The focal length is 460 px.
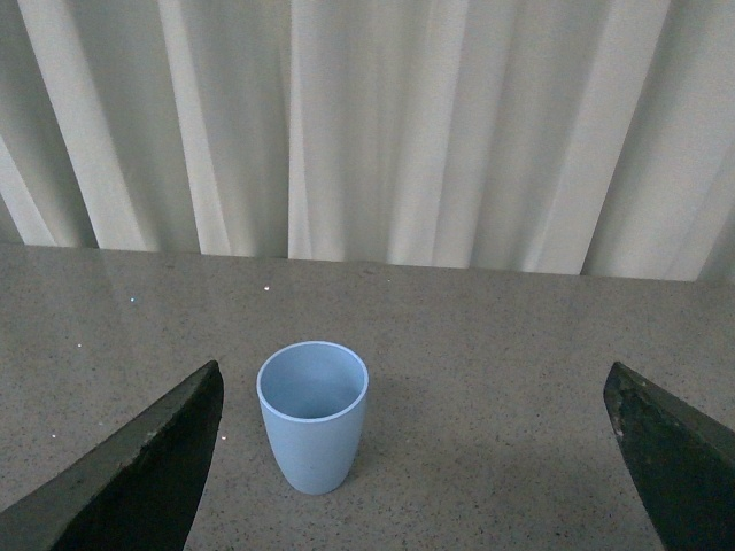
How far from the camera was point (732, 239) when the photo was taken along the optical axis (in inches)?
25.03

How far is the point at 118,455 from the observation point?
6.9cm

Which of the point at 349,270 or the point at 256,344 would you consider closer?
the point at 256,344

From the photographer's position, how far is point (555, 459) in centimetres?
40.1

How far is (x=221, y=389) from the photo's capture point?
0.329 feet

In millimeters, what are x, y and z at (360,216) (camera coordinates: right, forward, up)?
(-10, 660, 95)

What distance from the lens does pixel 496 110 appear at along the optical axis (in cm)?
55.4

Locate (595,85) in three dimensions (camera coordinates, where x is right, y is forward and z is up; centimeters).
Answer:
(26.3, 52.3, 22.7)

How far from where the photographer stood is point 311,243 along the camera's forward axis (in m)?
0.668

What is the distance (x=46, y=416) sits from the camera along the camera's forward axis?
0.427m

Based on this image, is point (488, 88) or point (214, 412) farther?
point (488, 88)

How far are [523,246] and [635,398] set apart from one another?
2.011 ft

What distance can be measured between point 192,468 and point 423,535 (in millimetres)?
307

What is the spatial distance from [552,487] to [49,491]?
39.6 centimetres

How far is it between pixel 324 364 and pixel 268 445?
10.0 centimetres

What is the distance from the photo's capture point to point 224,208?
63.1cm
